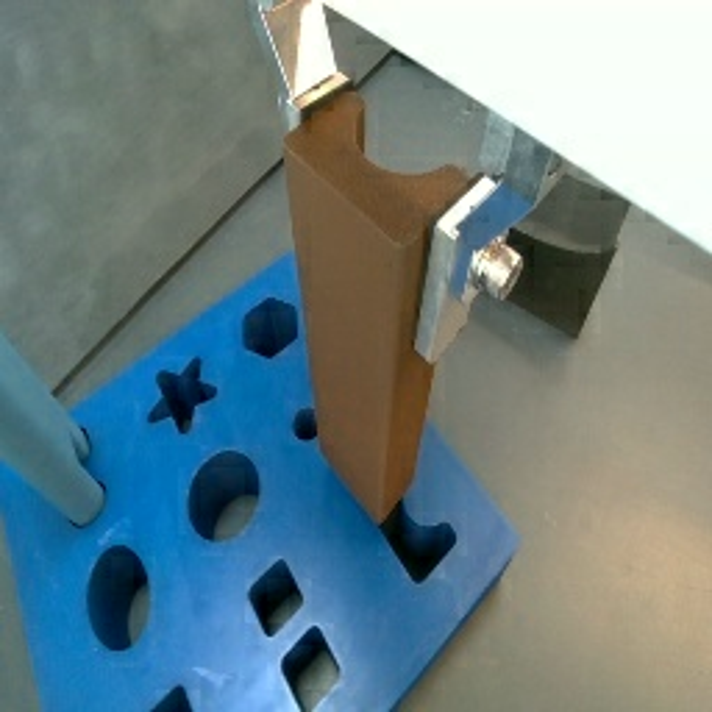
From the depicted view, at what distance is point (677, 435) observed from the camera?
1.021 feet

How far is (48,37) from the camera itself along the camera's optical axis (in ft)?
1.17

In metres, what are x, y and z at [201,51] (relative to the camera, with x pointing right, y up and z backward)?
(-0.145, 0.229, -0.428)

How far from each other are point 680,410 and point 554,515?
0.405 ft

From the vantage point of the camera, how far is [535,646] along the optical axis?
255 millimetres

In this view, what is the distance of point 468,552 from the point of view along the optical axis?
23.4cm

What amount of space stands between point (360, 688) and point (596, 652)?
14.7cm

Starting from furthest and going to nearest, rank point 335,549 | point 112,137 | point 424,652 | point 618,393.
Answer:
1. point 112,137
2. point 618,393
3. point 335,549
4. point 424,652

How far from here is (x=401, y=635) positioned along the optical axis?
21.6 centimetres

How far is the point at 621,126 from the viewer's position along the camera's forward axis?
6.6 centimetres

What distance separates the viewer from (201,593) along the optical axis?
23.1 centimetres

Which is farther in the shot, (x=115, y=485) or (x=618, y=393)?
(x=618, y=393)

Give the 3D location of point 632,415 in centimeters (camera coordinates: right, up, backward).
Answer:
(21.2, -3.2, -32.1)

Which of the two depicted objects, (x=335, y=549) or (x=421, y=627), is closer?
(x=421, y=627)

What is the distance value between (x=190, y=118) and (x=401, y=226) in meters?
0.39

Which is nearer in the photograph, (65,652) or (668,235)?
(65,652)

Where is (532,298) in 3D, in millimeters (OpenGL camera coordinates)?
(155, 38, -363)

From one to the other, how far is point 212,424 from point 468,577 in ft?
0.55

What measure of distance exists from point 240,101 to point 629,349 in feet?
1.32

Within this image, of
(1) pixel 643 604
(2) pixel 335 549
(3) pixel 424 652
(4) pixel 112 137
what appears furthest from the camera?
(4) pixel 112 137

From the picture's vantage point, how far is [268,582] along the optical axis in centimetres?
24.4

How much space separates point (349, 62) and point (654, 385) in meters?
0.42

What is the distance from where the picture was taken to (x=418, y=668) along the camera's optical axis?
21.0 centimetres
